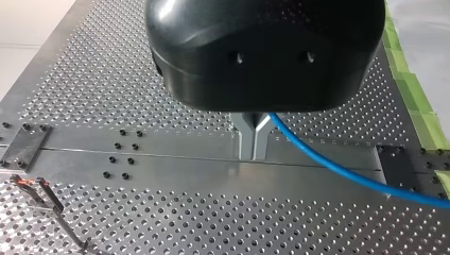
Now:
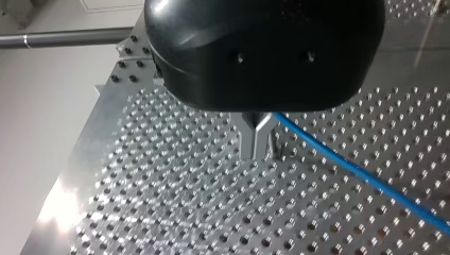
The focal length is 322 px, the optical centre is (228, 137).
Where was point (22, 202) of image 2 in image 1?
out of view
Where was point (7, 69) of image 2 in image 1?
out of view
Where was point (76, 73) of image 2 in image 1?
out of view
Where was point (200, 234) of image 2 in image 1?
out of view
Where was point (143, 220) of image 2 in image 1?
out of view
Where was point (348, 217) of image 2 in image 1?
out of view
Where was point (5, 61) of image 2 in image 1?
out of view
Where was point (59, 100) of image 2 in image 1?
out of view
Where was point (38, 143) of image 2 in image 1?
out of view
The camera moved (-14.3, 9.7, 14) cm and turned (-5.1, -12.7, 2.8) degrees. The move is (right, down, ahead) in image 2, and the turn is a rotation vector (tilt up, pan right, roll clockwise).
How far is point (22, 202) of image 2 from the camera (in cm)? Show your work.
In image 1: out of view, so can't triangulate
Estimated depth ~ 132.0 cm
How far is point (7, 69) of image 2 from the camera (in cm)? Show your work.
In image 1: out of view, so can't triangulate
Estimated depth ~ 186.0 cm
